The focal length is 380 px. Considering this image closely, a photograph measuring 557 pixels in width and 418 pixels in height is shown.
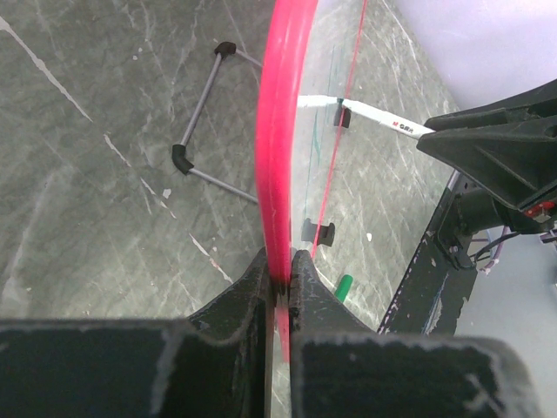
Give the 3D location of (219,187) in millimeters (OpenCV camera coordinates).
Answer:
(-52, -19, 342)

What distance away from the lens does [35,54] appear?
0.281 m

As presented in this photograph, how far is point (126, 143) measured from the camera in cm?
30.4

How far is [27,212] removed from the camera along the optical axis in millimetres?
253

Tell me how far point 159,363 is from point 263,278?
0.077 meters

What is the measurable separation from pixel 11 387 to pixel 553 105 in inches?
10.68

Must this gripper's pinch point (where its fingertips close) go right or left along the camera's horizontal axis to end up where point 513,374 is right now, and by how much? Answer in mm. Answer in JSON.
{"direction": "right", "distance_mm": 17}

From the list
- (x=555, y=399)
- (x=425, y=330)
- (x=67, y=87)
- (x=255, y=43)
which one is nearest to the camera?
(x=67, y=87)

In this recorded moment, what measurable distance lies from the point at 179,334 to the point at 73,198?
0.270 m

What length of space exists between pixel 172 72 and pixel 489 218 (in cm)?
46.9

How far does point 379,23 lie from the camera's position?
23.92 inches

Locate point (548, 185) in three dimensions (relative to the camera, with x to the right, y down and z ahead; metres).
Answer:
(0.166, -0.015, 0.219)

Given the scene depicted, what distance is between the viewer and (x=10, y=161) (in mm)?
255

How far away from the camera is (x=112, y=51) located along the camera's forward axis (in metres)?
0.317

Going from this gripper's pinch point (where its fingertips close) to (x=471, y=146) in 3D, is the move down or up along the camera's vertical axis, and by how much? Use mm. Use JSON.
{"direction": "up", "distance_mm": 59}

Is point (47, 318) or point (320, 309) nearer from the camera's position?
point (320, 309)

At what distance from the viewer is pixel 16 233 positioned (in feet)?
0.808

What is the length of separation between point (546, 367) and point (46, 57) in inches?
33.19

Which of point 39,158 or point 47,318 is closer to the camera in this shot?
point 47,318

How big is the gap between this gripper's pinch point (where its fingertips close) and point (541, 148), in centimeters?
17.2

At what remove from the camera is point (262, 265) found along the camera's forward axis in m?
0.120

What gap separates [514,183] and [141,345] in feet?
0.868

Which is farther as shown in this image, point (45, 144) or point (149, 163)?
point (149, 163)

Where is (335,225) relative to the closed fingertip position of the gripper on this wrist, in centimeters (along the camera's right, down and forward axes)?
(6.1, 0.1, 26.9)

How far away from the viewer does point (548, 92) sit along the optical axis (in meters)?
0.215

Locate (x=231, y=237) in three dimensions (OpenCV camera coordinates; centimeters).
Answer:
(-4.1, 2.5, 33.6)

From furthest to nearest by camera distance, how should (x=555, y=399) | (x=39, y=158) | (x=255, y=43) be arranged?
(x=555, y=399) → (x=255, y=43) → (x=39, y=158)
